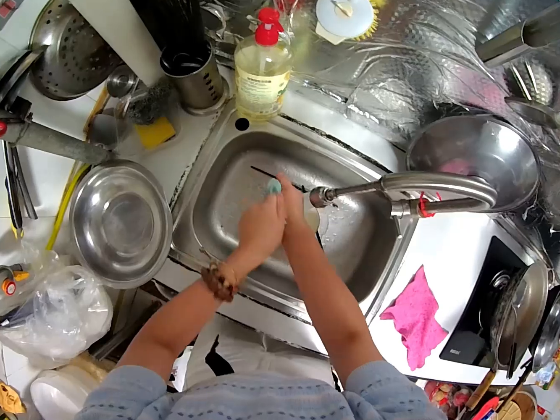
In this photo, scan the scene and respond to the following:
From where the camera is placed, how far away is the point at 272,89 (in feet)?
1.433

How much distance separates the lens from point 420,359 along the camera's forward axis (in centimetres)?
57.6

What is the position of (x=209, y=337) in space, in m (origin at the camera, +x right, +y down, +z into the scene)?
(-0.175, 0.330, 0.586)

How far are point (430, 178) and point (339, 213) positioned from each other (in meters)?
0.451

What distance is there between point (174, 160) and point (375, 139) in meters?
0.477

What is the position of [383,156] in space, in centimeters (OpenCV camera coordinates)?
(25.2, -12.7, 58.0)

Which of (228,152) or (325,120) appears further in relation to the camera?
(228,152)

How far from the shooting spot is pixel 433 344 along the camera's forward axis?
0.581 metres

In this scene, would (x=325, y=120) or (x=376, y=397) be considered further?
(x=325, y=120)

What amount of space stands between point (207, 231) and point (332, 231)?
13.75 inches

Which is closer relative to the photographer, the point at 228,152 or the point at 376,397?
the point at 376,397

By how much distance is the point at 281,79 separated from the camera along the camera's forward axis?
1.351ft

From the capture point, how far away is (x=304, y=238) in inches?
16.74

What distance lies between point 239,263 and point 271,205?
0.363ft

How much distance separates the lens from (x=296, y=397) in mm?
243

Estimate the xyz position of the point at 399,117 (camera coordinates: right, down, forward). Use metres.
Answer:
(0.256, -0.192, 0.477)

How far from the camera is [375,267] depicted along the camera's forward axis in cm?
66.3

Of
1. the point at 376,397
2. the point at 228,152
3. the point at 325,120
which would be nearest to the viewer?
the point at 376,397

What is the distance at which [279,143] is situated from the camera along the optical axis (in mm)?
694

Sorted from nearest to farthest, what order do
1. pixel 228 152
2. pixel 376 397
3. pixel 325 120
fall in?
pixel 376 397 < pixel 325 120 < pixel 228 152

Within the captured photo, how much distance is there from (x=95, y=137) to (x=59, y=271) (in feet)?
1.105

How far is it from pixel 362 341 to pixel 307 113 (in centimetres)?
48.3

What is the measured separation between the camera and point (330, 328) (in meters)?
0.370
